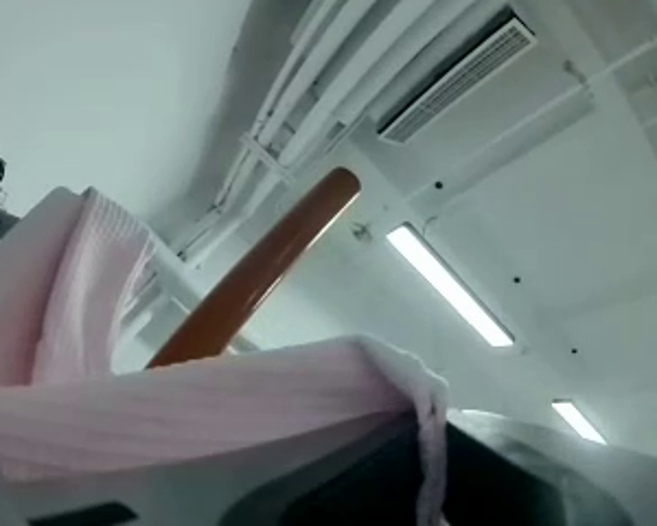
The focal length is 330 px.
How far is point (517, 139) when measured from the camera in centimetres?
157.0

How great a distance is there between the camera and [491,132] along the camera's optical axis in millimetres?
1623

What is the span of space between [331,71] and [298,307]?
6.420ft

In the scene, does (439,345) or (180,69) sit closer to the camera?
(180,69)

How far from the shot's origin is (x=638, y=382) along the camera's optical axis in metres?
2.038

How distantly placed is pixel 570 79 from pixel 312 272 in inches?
96.32

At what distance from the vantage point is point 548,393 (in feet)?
8.829

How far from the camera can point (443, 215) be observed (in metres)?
2.257

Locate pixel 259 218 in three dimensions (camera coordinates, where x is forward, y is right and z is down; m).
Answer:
(2.926, -0.599, -0.380)

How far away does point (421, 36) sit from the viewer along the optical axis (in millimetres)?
1064

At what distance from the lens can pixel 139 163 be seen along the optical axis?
1.760 metres

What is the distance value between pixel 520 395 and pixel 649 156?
2801mm

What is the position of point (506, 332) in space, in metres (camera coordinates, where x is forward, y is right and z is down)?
(1.884, 1.121, 0.465)

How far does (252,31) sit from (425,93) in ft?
2.915

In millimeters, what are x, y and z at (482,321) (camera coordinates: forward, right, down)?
(1910, 955, 382)

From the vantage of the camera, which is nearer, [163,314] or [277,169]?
[277,169]

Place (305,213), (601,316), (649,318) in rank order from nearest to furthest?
(305,213), (649,318), (601,316)

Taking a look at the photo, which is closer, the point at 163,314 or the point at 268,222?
the point at 163,314

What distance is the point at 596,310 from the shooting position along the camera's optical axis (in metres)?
1.918

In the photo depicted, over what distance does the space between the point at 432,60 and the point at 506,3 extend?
1.230 feet

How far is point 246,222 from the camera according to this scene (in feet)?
9.442

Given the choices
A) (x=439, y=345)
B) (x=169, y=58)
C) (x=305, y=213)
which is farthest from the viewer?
(x=439, y=345)

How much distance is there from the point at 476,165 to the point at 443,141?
0.258 m
